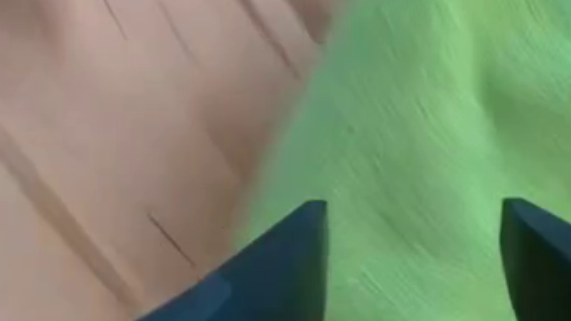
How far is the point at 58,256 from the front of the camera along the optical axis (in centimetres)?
16.9

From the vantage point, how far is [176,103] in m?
0.173

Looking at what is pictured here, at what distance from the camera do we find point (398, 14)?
15.5 centimetres

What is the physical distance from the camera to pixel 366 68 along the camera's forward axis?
0.158m

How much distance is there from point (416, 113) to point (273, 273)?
96mm

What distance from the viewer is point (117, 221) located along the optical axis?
171 mm

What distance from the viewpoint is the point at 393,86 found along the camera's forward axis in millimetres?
156

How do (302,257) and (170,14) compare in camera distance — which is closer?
(302,257)

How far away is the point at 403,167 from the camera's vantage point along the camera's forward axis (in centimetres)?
15.9

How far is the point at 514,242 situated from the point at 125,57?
0.414 ft

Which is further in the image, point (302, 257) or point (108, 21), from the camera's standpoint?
point (108, 21)

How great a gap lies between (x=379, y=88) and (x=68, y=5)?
0.096 m

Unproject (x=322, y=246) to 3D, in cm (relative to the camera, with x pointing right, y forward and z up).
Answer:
(0.6, 9.2, -1.4)

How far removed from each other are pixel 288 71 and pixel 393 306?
0.080 meters

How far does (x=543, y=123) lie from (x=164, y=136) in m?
0.120

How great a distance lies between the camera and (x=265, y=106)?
176 millimetres

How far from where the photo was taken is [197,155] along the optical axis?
17.4 centimetres

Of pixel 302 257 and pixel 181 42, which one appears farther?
pixel 181 42

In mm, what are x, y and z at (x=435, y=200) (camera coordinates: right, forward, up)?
(45, 160, -12)

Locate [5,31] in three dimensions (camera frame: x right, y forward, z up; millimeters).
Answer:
(-80, 167, 38)
